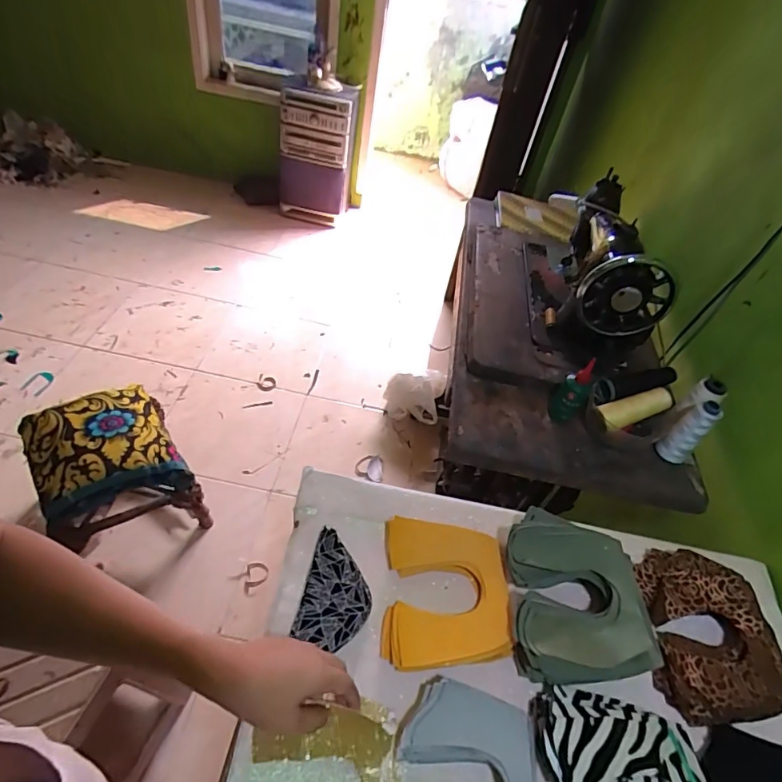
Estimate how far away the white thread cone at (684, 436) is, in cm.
71.2
